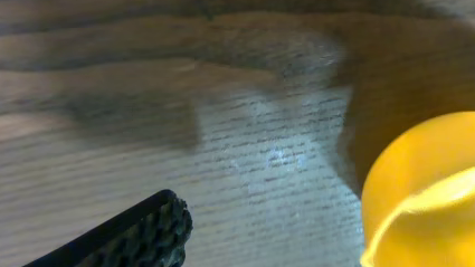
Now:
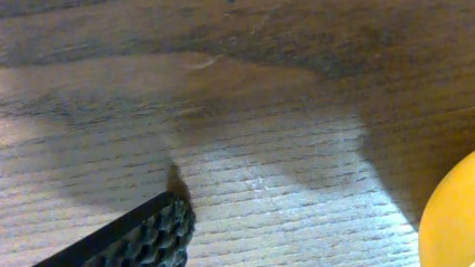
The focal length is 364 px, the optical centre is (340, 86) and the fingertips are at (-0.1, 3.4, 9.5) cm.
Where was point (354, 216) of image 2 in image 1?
[308, 188]
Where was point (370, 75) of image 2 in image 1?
[315, 73]
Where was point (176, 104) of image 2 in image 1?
[165, 99]
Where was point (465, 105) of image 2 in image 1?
[388, 95]
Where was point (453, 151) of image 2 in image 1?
[382, 131]
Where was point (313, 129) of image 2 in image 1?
[273, 116]
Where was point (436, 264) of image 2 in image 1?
[373, 214]
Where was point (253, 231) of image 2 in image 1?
[226, 205]
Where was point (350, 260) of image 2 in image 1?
[306, 228]
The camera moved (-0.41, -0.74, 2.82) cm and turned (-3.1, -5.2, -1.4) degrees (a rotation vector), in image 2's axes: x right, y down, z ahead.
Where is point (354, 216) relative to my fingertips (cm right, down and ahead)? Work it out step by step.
In image 1: (308, 188)
Lens distortion: small
Corrected for the turn = (308, 188) rotated by (3.1, 5.2, 1.4) degrees = (339, 166)
Shift in y = 166 − 216 = -50 px
Pixels from centre = 166 − 86 = 80 px
Depth = (focal length × move down − pixels from centre × move ahead) ÷ shift = (364 × (-0.74) − 80 × 2.82) ÷ (-50) = (-269.36 − 225.6) ÷ (-50) = -494.96 ÷ (-50) = 9.9 cm
Right of the camera = (x − centre x) × depth ÷ focal length = (354 − 340) × 9.9 ÷ 364 = 0.4 cm
Down from the camera = (y − centre y) × depth ÷ focal length = (216 − 86) × 9.9 ÷ 364 = 3.5 cm
From the fingertips = (right, down, depth) − fingertips = (0.4, 3.5, 9.9) − (-0.1, 3.4, 9.5) = (0.5, 0.1, 0.4) cm
Between the fingers? yes
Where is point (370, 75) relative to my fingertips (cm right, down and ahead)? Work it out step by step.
In image 1: (315, 73)
Lens distortion: small
Corrected for the turn = (315, 73) rotated by (3.1, 5.2, 1.4) degrees = (349, 53)
Shift in y = 53 − 75 = -22 px
Pixels from centre = 53 − 86 = -33 px
Depth = (focal length × move down − pixels from centre × move ahead) ÷ shift = (364 × (-0.74) − (-33) × 2.82) ÷ (-22) = (-269.36 − (-93.06)) ÷ (-22) = -176.3 ÷ (-22) = 8.0 cm
Right of the camera = (x − centre x) × depth ÷ focal length = (370 − 340) × 8.0 ÷ 364 = 0.7 cm
Down from the camera = (y − centre y) × depth ÷ focal length = (75 − 86) × 8.0 ÷ 364 = -0.2 cm
From the fingertips = (right, down, depth) − fingertips = (0.7, -0.2, 8.0) − (-0.1, 3.4, 9.5) = (0.8, -3.6, -1.5) cm
Between the fingers? no
